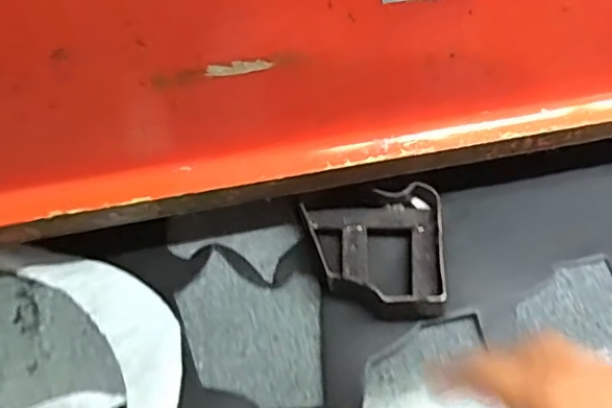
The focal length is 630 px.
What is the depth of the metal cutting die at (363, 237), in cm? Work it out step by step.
Endpoints: (302, 224), (442, 224)
Actual size ≈ 10.9 cm
Size in the image = 442 - 302 = 140 px
Distance from the camera = focal length · actual size / size in the image = 630 · 10.9 / 140 = 49.0 cm
